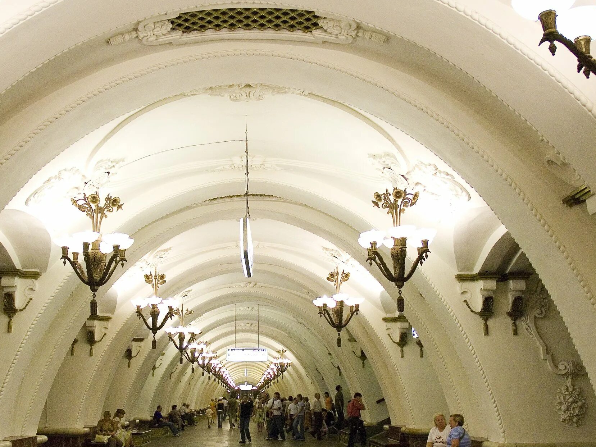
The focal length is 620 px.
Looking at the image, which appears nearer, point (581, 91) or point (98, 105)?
point (581, 91)

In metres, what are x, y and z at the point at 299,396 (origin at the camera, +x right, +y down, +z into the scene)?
(0.02, 5.48, 19.64)

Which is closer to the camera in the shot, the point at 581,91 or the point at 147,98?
the point at 581,91

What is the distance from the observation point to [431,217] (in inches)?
312

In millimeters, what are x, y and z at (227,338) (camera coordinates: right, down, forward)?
(-3665, 5919, 31678)

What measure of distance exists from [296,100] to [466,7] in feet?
9.52

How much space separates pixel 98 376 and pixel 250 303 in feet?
30.2

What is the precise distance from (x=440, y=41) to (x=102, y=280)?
397 cm

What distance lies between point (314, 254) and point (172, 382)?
43.9ft

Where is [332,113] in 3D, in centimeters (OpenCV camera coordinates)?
(35, -118, 677)

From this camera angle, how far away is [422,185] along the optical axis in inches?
292

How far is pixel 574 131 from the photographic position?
4191 millimetres

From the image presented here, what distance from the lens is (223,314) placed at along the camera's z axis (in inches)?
910

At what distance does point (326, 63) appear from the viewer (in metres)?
5.06

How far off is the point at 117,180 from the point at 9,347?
8.38ft

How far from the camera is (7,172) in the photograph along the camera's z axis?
5.10 meters

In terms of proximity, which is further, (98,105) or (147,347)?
(147,347)

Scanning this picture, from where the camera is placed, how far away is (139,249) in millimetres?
9558

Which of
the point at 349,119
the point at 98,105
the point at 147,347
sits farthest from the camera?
the point at 147,347

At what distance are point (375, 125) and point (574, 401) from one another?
167 inches

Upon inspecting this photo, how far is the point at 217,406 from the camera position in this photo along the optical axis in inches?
1023

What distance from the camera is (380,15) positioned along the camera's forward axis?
166 inches

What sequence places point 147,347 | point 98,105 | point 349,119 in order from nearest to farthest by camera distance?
point 98,105, point 349,119, point 147,347
